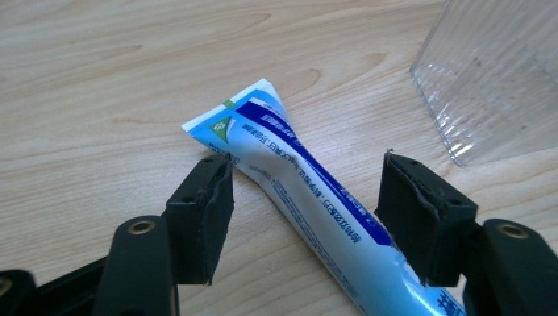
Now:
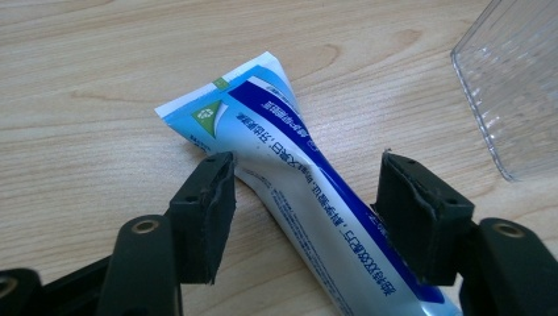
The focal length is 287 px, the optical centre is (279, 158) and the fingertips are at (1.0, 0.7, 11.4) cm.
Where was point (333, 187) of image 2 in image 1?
[318, 175]
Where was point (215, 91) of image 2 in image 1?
[225, 110]
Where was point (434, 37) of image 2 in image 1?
[396, 57]
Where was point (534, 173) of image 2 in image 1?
[480, 159]
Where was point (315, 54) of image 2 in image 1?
[300, 77]
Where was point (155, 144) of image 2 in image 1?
[180, 154]
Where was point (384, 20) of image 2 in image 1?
[355, 47]
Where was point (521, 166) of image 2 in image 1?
[469, 154]
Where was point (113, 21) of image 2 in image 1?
[142, 63]
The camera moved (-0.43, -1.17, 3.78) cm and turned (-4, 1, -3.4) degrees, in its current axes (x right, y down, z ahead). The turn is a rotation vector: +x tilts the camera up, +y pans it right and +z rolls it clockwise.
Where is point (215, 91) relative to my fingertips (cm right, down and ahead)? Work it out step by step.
In image 1: (225, 110)
Lens distortion: small
With the camera's turn undone = (225, 110) rotated by (4, -1, 3.4) degrees = (223, 86)
Shift in x = 223 − 215 = 8 px, too small to triangulate
Estimated depth ≈ 12.0 cm
Right of the camera = (x − centre x) × depth / focal length = (215 − 279) × 12.0 / 287 = -2.7 cm
Down from the camera = (y − centre y) × depth / focal length = (91 − 158) × 12.0 / 287 = -2.8 cm
From the fingertips = (right, down, depth) − fingertips = (-2.7, -2.8, 12.0) − (1.0, 0.7, 11.4) = (-3.7, -3.5, 0.6) cm
Is that point where the fingertips would close? no
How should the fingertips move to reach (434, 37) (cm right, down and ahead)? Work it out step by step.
In image 1: (396, 57)
Lens distortion: small
With the camera's turn undone = (396, 57) rotated by (4, -1, 3.4) degrees = (400, 42)
Shift in x = 400 − 434 = -34 px
Pixels from centre = 400 − 279 = 121 px
Depth = (focal length × move right − pixels from centre × move ahead) / shift = (287 × (-0.43) − 121 × 3.78) / (-34) = (-123.41 − 457.38) / (-34) = -580.79 / (-34) = 17.1 cm
Right of the camera ≈ 9.4 cm
Down from the camera ≈ -7.3 cm
From the fingertips = (right, down, depth) − fingertips = (9.4, -7.3, 17.1) − (1.0, 0.7, 11.4) = (8.4, -8.0, 5.7) cm
Is that point where the fingertips would close? no
